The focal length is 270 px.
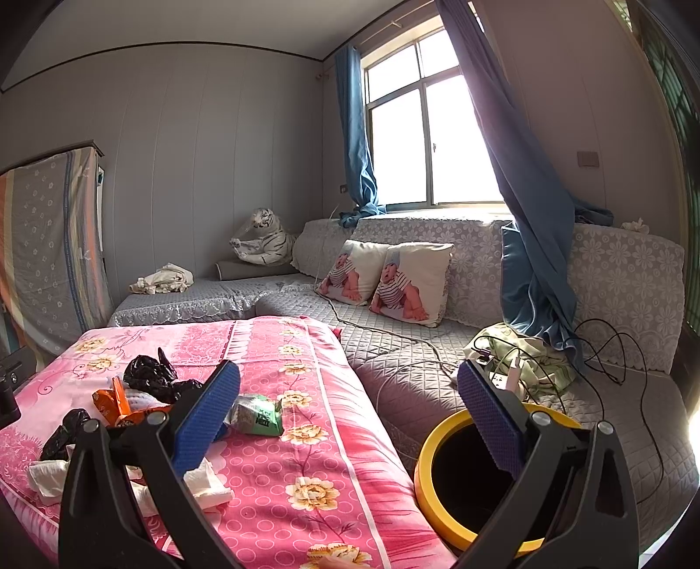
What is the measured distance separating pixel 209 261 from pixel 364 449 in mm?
2405

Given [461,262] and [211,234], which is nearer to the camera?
[461,262]

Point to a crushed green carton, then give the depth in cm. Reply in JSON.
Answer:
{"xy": [256, 416], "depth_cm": 28.0}

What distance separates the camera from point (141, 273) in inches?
73.68

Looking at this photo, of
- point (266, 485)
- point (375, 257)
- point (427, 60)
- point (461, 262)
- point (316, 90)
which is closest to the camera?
point (266, 485)

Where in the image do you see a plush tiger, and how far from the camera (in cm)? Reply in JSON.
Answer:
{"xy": [265, 239], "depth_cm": 231.3}

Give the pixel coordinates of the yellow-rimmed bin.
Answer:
[473, 477]

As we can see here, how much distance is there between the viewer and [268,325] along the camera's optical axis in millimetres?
650

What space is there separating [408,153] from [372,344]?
5.634 feet

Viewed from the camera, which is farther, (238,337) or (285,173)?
(285,173)

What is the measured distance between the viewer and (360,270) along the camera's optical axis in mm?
1458

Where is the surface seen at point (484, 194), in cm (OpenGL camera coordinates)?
(88.4, 59.3, -154.5)

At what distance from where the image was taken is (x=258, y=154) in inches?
92.54

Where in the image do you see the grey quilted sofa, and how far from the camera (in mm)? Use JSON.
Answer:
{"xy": [405, 398], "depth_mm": 612}

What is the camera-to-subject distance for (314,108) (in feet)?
8.472

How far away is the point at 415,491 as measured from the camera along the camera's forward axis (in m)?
0.232

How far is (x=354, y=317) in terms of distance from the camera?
3.919ft

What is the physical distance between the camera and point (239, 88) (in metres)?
2.063

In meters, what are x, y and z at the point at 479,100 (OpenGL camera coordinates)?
(0.625, 0.890, -0.960)

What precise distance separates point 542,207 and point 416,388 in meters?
0.802

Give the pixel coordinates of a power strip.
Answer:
(503, 381)

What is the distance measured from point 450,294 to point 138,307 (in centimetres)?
170.4
